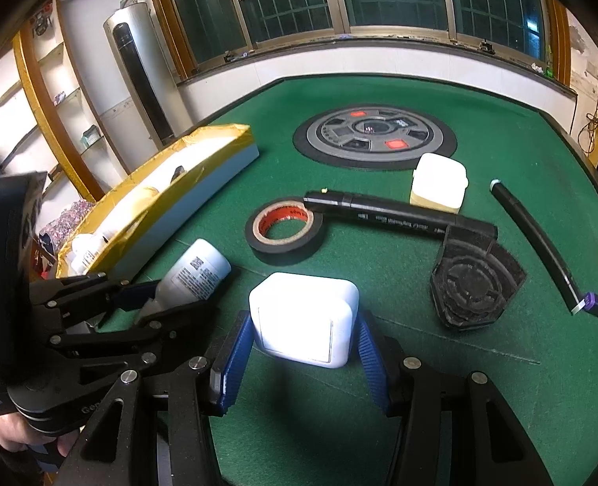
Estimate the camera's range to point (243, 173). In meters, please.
0.281m
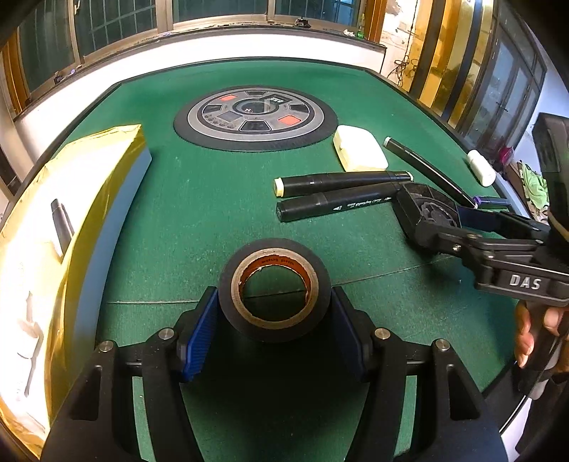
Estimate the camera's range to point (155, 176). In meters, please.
0.186m
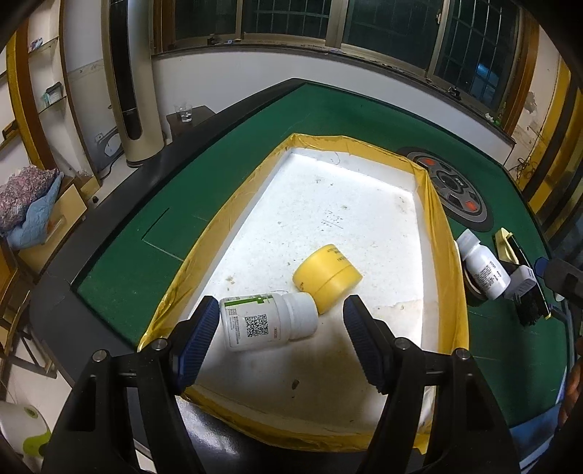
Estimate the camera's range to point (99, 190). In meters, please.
1.295m
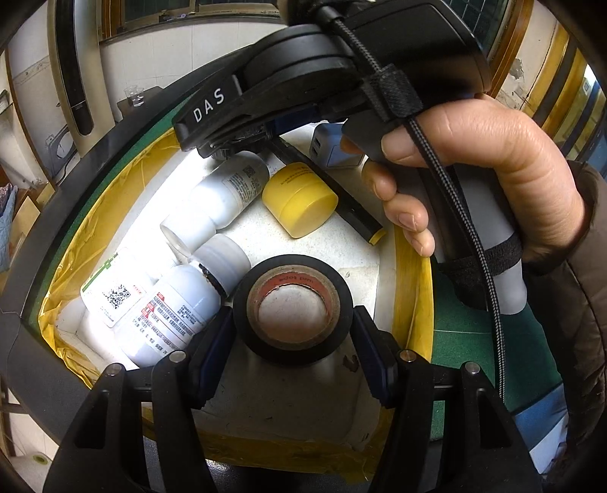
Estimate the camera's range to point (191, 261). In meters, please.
0.107m
